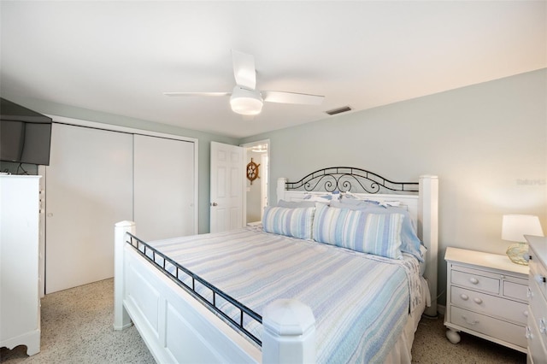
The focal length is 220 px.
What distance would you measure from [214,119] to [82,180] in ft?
6.31

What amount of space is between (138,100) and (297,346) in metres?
2.95

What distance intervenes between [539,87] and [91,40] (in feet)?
11.4

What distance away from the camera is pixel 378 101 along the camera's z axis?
8.35ft

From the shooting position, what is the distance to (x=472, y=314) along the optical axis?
5.80 ft

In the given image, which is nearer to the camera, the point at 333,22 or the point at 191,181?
the point at 333,22

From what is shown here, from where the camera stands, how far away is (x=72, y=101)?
2.65 metres

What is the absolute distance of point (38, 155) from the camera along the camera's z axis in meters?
2.29

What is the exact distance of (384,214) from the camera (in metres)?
1.99

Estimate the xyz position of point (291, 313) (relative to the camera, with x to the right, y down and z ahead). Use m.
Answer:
(0.05, 0.36, 0.60)

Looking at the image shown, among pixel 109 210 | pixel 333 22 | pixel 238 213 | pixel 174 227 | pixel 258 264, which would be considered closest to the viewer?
pixel 333 22

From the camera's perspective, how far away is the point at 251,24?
53.3 inches

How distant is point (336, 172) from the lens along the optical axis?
124 inches

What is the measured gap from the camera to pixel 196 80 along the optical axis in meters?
2.08

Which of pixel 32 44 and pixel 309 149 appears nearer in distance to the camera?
pixel 32 44

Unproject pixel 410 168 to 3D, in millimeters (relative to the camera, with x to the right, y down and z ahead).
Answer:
(1559, -151, 2516)

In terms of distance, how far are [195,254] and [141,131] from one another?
97.9 inches

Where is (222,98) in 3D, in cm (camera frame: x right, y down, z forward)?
(-57, -94, 250)

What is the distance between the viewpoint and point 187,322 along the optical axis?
1.09 meters

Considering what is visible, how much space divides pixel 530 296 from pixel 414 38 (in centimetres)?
172

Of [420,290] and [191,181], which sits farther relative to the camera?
[191,181]

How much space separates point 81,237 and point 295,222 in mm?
2841

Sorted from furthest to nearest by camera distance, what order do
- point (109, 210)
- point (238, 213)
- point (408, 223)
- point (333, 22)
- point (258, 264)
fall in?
point (238, 213) → point (109, 210) → point (408, 223) → point (258, 264) → point (333, 22)
